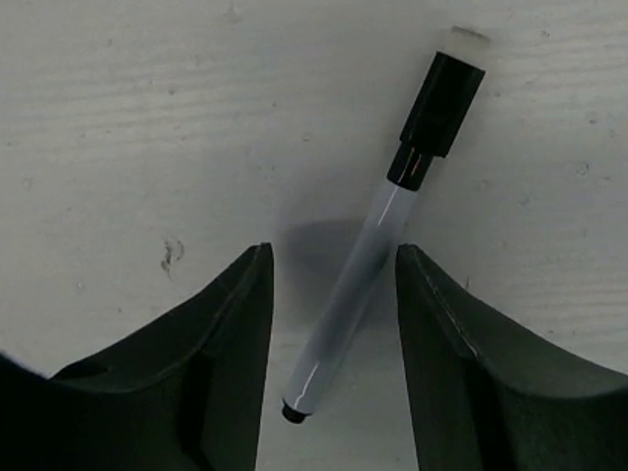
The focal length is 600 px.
The object referred to as the white pen barrel located at (324, 350) is roughly 0.065 m long.
Width-wise, the black cap located at (450, 87) comes in at 0.012 m.
The longest side of the black cap located at (450, 87) is approximately 0.023 m.
The black cap located at (450, 87) sits 0.138 m from the camera.
